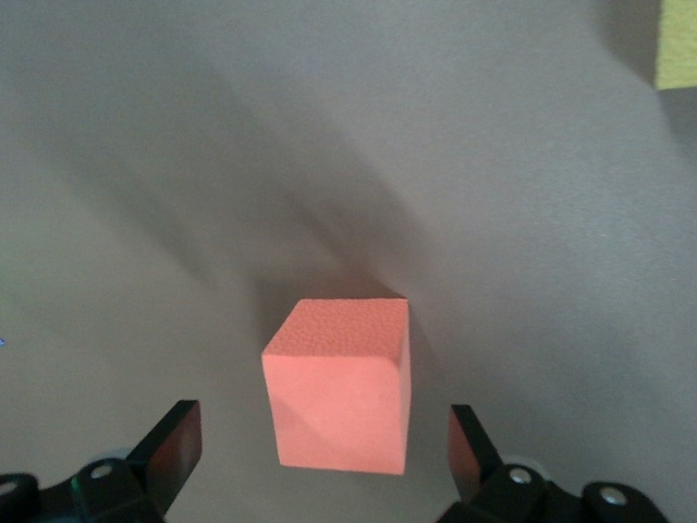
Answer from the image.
Does point 387,198 appear closer to the camera than point 85,316 in this picture? Format: JSON
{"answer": true}
Measure point 454,438 to point 369,430, straight line. (Unit: inches) Format: JSON
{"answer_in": 2.0}
Depth check: is point 429,75 in front of point 454,438 from the camera's point of view? Format: JSON
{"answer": false}
How far is point 429,75 located from point 85,316? (Unit: inches) Format: JSON
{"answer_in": 9.7}
Need the farther of point 45,136 and point 361,102 from the camera. Format: JSON
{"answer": "point 45,136"}
